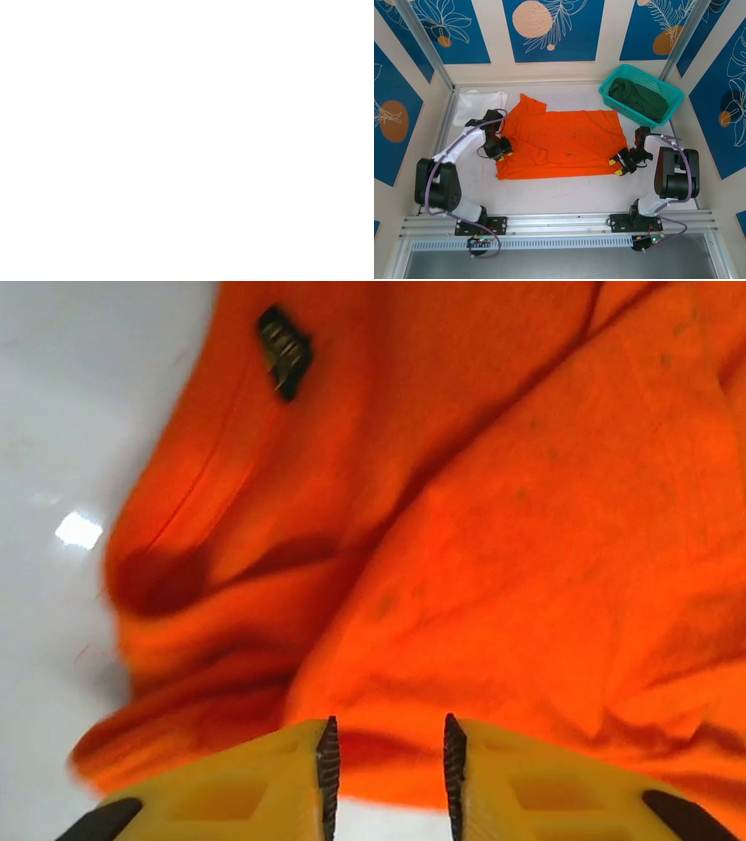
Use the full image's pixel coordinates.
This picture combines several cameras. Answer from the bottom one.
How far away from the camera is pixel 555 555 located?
0.158 metres

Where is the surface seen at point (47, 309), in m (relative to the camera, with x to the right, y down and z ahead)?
(-0.073, -0.056, 0.111)

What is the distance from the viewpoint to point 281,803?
62 mm

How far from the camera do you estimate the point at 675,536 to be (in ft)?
0.540

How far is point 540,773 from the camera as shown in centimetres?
7.0

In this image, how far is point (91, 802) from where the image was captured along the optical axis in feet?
0.578

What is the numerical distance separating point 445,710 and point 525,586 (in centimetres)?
5.1

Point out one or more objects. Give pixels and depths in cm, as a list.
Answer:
- orange cloth (508, 510): 14.9 cm
- small black label (284, 349): 12.0 cm

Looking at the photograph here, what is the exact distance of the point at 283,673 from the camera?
0.504 feet

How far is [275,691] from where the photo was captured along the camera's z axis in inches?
6.02

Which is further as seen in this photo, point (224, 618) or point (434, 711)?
point (434, 711)

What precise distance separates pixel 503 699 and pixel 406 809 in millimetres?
70

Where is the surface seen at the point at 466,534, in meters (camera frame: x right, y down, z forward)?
(0.028, -0.008, 0.149)

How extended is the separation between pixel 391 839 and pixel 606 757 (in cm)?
9.8

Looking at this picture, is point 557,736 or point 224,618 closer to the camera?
point 224,618

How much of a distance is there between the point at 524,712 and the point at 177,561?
0.430ft

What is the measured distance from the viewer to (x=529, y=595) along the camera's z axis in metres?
0.164

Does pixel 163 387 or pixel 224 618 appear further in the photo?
pixel 224 618
